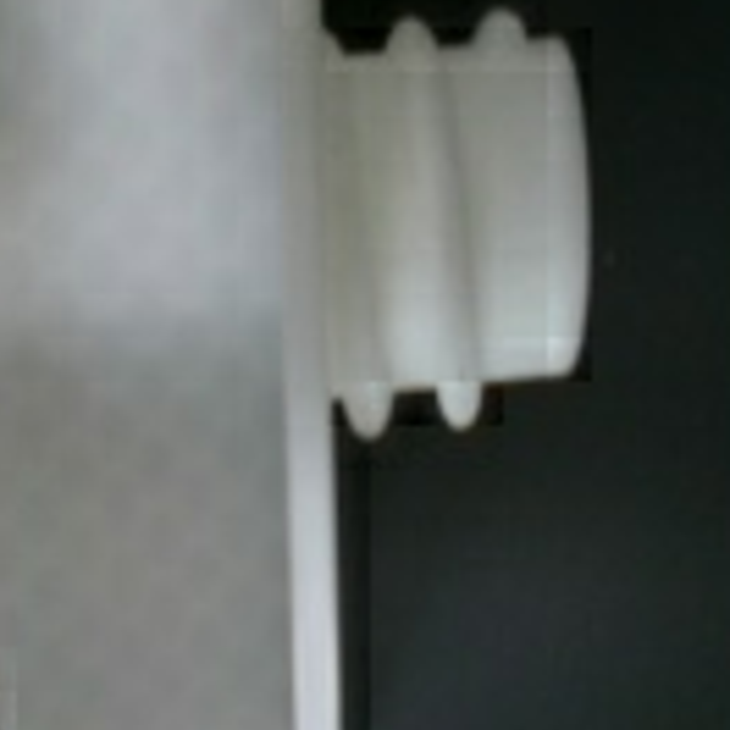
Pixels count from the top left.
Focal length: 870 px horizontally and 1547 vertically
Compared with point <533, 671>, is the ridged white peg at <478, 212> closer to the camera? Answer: yes
